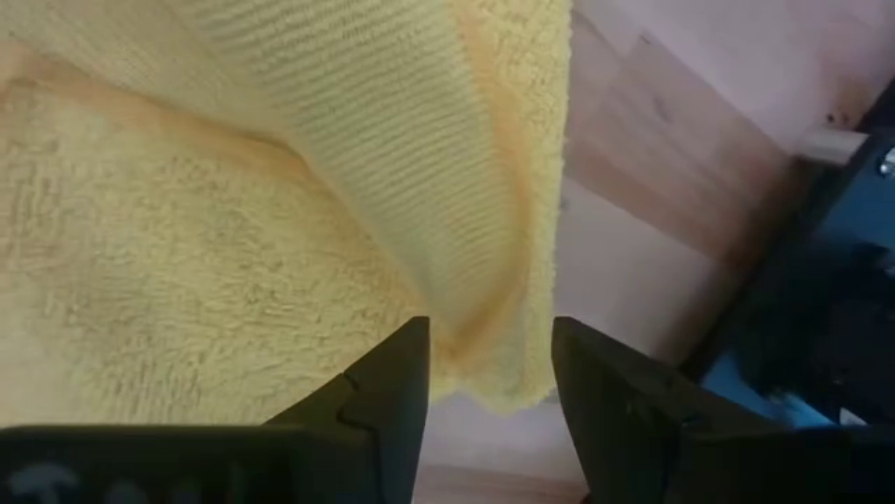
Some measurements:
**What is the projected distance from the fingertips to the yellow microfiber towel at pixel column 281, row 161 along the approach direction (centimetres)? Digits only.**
0.6

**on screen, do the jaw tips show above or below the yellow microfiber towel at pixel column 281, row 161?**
below

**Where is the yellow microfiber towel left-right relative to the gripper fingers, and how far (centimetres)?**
left by 4.8

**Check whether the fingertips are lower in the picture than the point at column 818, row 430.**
no

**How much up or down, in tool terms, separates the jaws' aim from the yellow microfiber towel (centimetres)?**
up by 4.0

